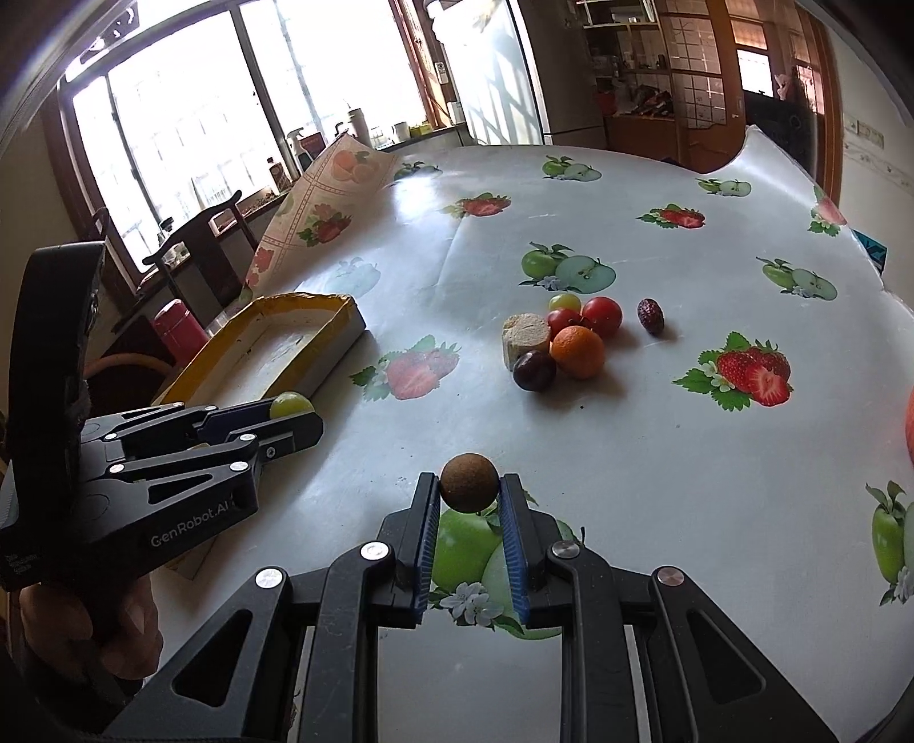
**between the red cup and the green grape which is further from camera**
the red cup

**Does the dark plum stretch wider than 1 centimetre? Write 1 for yes and 0 for no.**
1

**how wide would u say the brown round longan is
Round it.**
~2 centimetres

**Determine the distance from the red cup seen at (176, 326) to the pale chunk seen at (525, 338). Round it.**
~52 centimetres

**What is the distance between the camera and the red date? Round it.**
~23 centimetres

**From the red date seen at (650, 316), how far is the dark plum seen at (534, 370)? Round it.**
~10 centimetres

